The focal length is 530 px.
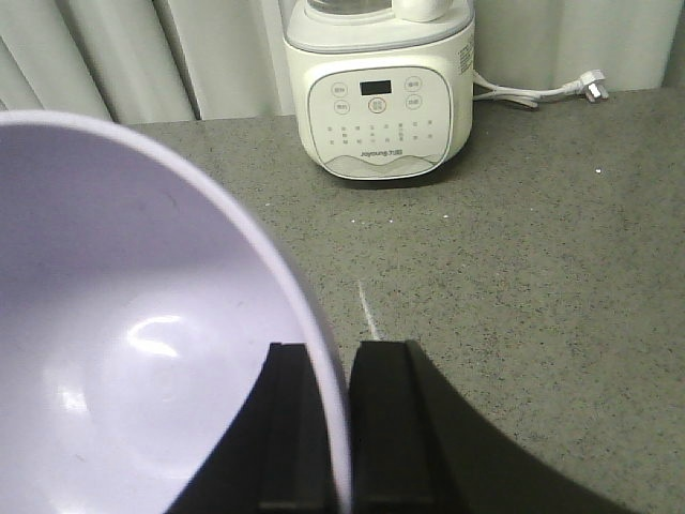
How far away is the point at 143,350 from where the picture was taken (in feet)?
0.52

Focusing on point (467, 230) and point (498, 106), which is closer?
point (467, 230)

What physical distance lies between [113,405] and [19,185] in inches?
2.73

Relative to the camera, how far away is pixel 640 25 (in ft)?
2.12

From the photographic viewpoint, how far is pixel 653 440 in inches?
14.76

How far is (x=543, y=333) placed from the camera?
450 mm

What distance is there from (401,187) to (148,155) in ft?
1.69

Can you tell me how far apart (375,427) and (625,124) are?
0.68 m

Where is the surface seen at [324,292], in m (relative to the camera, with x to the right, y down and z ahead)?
(-0.015, 0.052, 0.515)

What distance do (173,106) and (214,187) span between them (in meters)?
0.74

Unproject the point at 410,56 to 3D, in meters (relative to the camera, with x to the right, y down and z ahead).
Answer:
(0.067, -0.176, 0.508)

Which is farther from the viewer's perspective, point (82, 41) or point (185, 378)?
point (82, 41)

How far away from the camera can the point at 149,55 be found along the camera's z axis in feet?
2.40

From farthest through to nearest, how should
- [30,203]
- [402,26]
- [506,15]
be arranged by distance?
[506,15]
[402,26]
[30,203]

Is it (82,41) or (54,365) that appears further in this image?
(82,41)

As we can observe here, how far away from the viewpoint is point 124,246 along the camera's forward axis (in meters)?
0.15

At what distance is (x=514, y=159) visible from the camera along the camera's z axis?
625mm

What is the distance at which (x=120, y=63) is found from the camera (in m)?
0.76

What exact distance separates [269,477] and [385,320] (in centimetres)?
41.4

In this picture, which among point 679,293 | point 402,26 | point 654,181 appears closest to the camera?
point 679,293

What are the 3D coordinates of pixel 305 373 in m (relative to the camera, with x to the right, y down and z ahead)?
(-0.006, 0.024, 0.096)

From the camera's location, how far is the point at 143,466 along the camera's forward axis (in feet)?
0.51

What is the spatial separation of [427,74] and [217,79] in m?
0.35
